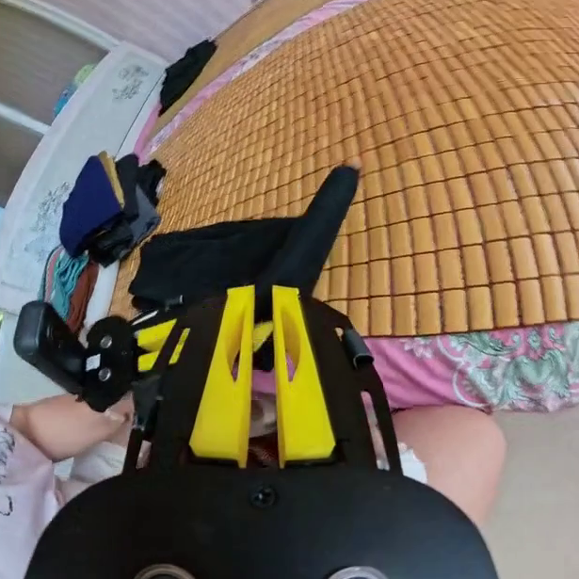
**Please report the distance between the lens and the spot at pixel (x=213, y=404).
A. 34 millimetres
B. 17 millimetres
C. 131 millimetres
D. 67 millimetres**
D

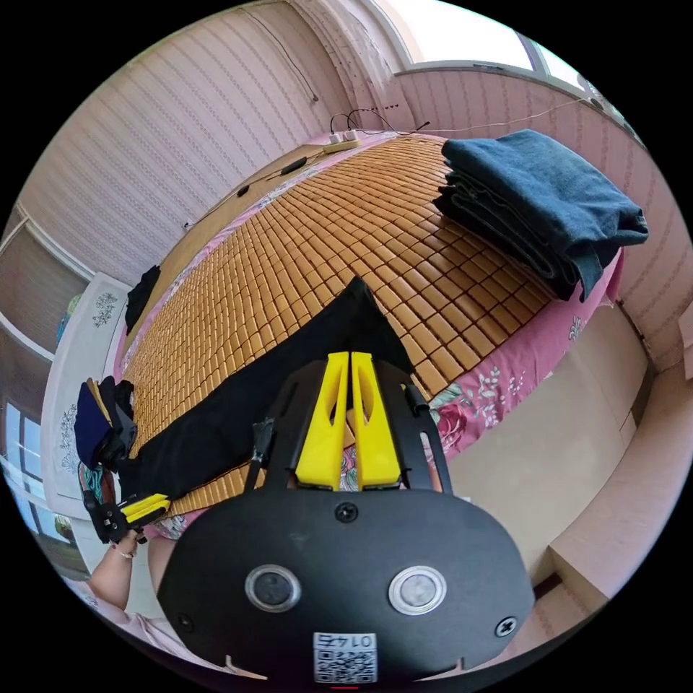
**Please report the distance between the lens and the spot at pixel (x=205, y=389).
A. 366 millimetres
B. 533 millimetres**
A

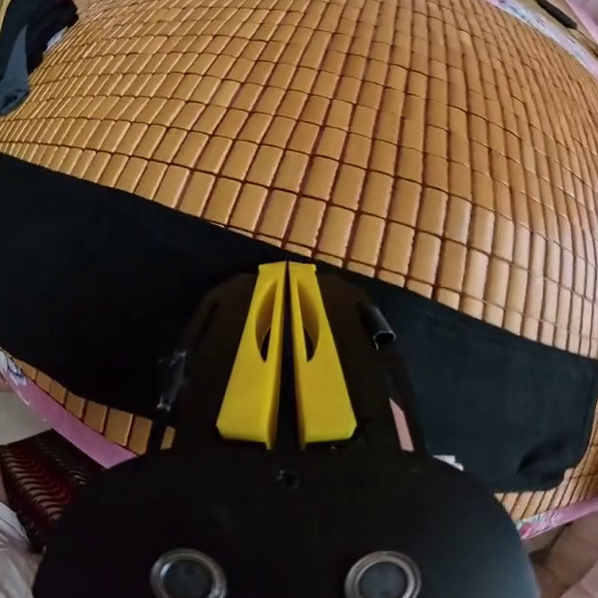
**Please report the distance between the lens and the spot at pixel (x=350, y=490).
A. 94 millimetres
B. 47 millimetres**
B

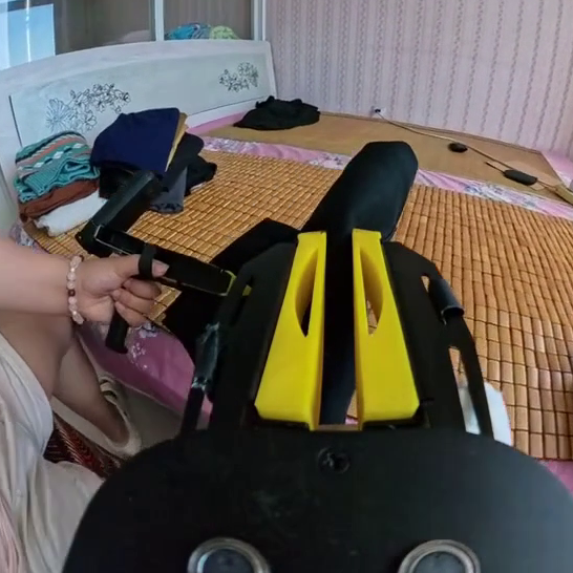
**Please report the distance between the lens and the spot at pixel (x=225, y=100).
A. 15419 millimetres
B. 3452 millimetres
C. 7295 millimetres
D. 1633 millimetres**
D

